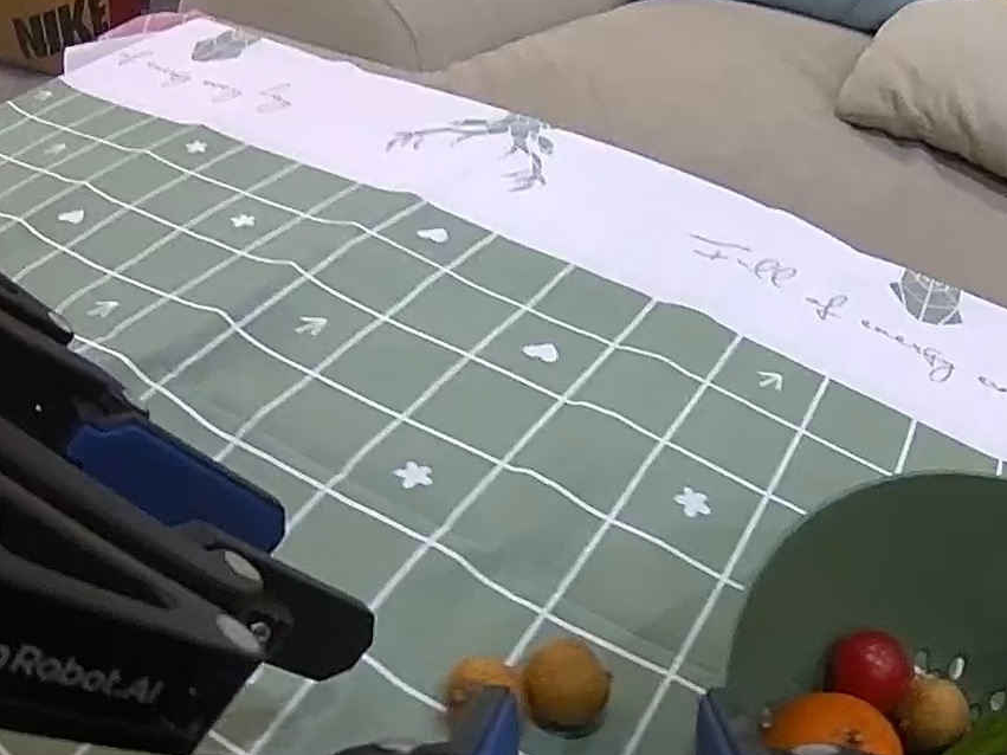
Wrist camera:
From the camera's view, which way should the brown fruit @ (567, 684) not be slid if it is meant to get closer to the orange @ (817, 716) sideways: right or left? Left.
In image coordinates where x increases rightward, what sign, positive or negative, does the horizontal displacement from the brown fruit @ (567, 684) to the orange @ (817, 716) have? Positive.
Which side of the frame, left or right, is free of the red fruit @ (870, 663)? Left.
